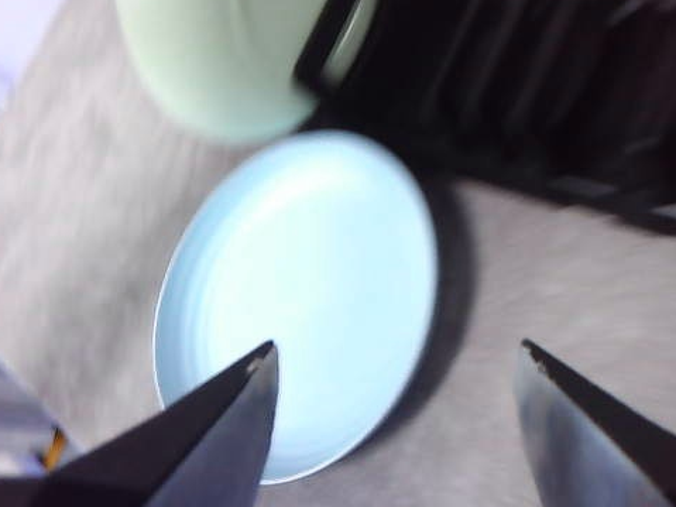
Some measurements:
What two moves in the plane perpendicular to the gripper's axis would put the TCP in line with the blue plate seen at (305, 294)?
left by 5.5 centimeters, down by 9.8 centimeters
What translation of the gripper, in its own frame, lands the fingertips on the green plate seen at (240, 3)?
left by 7.1 centimeters, up by 6.5 centimeters, forward by 18.9 centimeters
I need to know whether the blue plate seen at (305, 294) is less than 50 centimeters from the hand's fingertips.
yes
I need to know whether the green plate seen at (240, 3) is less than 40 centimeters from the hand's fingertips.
yes
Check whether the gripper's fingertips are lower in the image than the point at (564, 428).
no
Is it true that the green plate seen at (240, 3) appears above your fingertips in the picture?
yes
